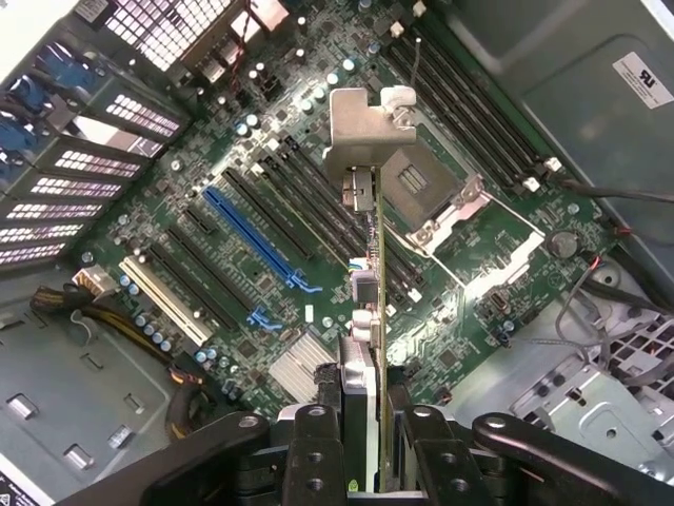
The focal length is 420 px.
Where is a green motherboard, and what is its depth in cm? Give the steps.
Pixel: (263, 163)
Edge pixels: (212, 86), (475, 367)
Apparent size = √((475 - 212)² + (367 - 86)²) = 385 px
True size ≈ 29.0 cm
Distance from the camera = focal length × true size / apparent size = 420 × 29.0 / 385 = 31.6 cm
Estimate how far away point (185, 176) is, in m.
0.310
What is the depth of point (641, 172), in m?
0.245
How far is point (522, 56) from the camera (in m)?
0.258
